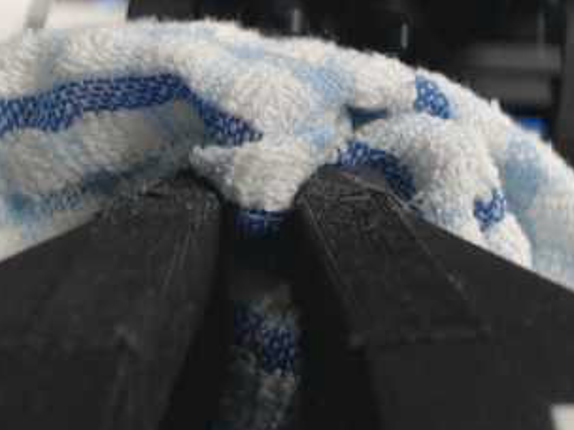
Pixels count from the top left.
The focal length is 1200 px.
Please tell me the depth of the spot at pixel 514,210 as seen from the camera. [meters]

Approximately 0.145 m.

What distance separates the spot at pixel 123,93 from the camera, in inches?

Approximately 5.2 in.

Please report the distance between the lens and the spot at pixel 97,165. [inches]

Approximately 5.3 in.

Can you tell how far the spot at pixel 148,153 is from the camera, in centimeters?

Approximately 13.4 cm.

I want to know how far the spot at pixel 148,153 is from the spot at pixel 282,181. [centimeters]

Approximately 2.2 cm.

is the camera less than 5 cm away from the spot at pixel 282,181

Nope.

